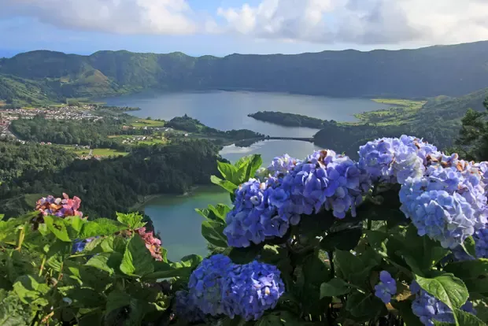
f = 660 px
Q: Could you estimate how far the blue hydrangea flower located at (327, 184) is from the camera? In m, please. Answer in JSON.
A: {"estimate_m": 1.20}
